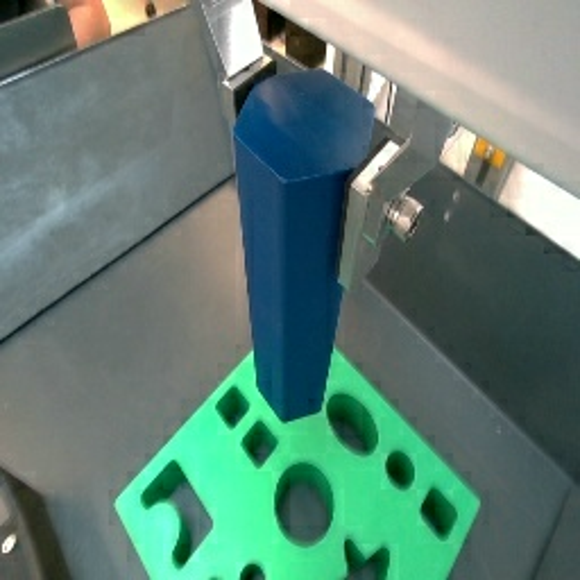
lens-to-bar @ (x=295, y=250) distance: 132 mm
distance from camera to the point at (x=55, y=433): 388 mm
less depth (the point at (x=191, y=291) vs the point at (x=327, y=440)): the point at (x=327, y=440)
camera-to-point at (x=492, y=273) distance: 352 mm
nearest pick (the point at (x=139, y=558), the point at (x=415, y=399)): the point at (x=139, y=558)
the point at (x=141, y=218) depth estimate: 526 mm
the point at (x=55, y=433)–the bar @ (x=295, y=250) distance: 385 mm
